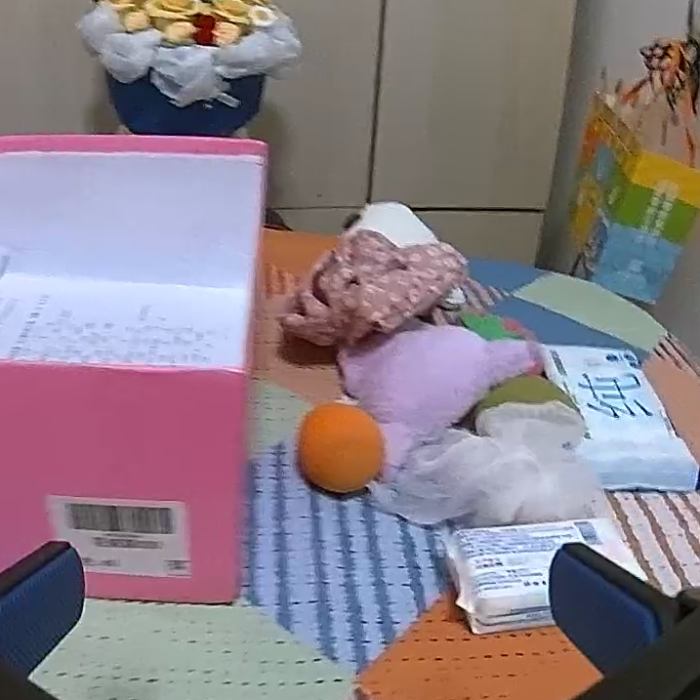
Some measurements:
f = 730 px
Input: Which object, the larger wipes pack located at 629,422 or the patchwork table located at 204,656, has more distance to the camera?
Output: the larger wipes pack
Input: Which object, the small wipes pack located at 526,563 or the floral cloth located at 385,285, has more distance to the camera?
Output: the floral cloth
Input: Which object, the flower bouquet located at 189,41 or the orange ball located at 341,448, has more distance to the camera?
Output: the flower bouquet
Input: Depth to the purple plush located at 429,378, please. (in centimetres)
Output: 36.4 cm
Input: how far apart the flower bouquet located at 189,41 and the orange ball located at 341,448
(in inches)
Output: 23.7 in
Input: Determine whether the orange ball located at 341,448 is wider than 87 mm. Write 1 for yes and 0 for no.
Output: 0
